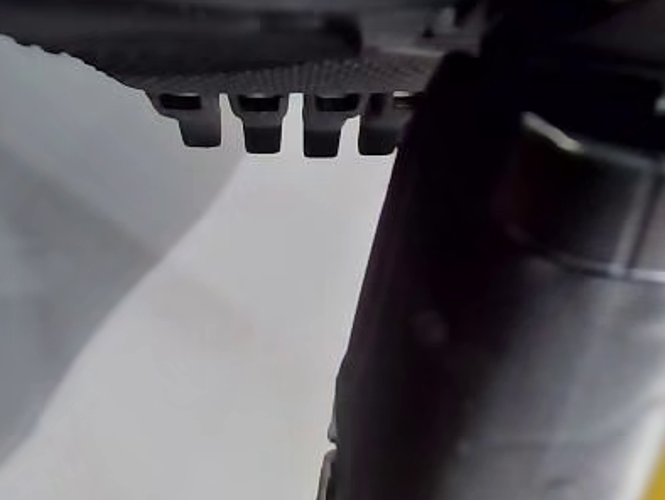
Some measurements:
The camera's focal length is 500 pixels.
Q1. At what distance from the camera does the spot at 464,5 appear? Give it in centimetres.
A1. 5.0

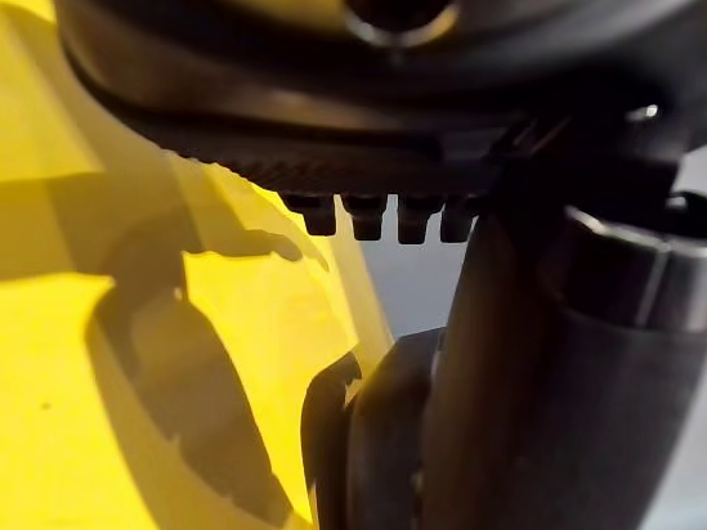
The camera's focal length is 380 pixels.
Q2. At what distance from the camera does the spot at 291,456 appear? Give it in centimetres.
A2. 11.9

